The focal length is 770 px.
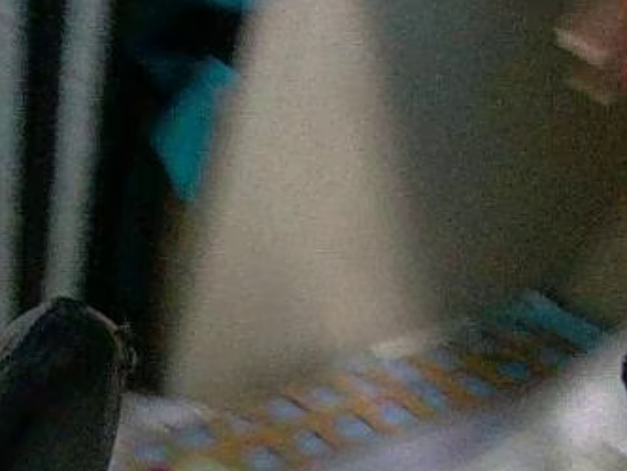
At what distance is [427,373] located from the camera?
0.609m

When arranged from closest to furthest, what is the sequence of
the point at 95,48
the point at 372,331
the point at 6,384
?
the point at 6,384
the point at 95,48
the point at 372,331

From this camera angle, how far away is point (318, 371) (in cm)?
62.7

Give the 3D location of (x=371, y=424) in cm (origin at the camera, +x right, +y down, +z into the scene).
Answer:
(4.3, 14.0, 55.8)

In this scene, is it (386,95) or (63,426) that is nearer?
(63,426)

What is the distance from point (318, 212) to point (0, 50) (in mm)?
238

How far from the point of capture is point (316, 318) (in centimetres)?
59.5

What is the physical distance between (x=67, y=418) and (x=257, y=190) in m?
0.425

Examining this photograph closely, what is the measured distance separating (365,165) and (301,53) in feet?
0.313

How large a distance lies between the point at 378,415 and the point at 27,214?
296 millimetres

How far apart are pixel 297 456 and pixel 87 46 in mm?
320

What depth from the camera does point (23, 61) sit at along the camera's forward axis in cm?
35.0

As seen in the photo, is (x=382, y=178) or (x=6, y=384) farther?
(x=382, y=178)

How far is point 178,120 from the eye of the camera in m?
0.531

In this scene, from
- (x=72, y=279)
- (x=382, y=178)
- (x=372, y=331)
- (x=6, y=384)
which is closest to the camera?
(x=6, y=384)

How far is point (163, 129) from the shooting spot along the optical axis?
1.770ft

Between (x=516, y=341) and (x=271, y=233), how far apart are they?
247mm

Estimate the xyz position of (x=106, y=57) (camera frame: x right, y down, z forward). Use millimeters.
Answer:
(-88, -75, 335)

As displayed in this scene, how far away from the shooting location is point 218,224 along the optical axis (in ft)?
1.671

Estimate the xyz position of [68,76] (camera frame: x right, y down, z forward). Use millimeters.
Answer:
(-105, -67, 337)

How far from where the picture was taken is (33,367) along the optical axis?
7.6 cm

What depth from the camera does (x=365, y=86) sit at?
0.472 meters

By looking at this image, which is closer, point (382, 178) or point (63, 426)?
point (63, 426)
